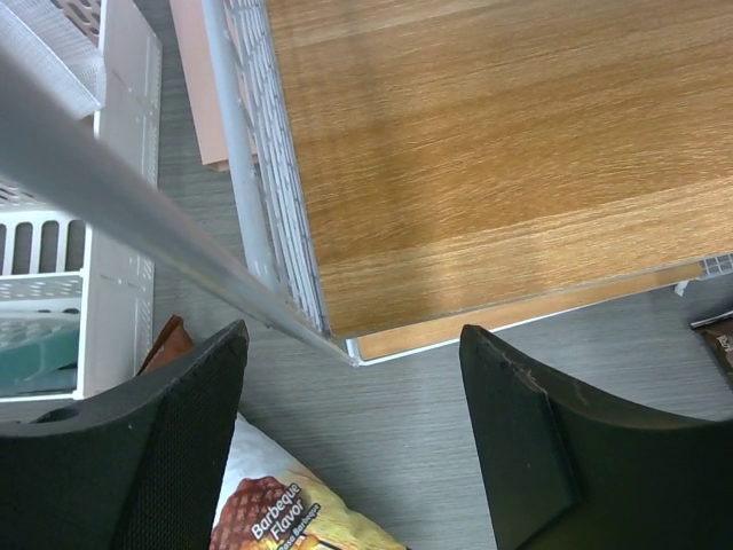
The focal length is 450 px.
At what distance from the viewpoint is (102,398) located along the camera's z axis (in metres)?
0.085

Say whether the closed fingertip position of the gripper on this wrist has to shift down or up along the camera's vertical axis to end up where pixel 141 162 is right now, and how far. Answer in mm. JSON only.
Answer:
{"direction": "up", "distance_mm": 116}

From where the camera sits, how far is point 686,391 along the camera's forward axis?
362 millimetres

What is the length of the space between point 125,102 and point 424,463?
37.2 cm

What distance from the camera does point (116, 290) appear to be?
1.070ft

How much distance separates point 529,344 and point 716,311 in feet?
0.529

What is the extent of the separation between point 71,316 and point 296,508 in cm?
24.3

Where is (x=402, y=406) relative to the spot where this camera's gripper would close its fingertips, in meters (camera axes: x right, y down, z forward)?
(0.032, 0.086, 0.215)

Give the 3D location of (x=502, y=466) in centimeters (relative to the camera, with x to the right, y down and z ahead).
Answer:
(3.2, 4.5, 10.6)

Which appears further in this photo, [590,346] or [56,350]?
[590,346]

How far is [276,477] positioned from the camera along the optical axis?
0.936 feet

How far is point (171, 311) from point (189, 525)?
1.033 ft

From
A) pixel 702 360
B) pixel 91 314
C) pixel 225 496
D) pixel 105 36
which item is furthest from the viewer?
pixel 702 360

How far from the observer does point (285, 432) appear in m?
0.361

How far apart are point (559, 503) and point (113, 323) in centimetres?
32.6

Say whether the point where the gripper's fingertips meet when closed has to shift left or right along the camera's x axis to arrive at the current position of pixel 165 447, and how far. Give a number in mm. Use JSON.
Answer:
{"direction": "left", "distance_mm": 34}

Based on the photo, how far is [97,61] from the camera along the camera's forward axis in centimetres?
31.4

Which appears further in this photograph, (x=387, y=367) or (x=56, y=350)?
(x=387, y=367)

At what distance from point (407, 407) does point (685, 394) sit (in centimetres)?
22.7

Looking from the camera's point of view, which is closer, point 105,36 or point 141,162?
point 105,36

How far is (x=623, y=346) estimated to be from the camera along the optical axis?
1.212 feet

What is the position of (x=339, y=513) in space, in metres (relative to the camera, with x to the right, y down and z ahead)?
(-0.018, 0.150, 0.283)

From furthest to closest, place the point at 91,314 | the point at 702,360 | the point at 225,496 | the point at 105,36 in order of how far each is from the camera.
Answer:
the point at 702,360 → the point at 105,36 → the point at 91,314 → the point at 225,496

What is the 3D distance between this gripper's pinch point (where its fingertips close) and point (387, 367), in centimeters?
22.8

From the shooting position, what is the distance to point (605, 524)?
68 mm

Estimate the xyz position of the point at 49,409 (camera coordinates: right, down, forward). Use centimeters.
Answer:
(-26.2, 10.9, 36.7)

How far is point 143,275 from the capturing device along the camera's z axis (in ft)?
1.216
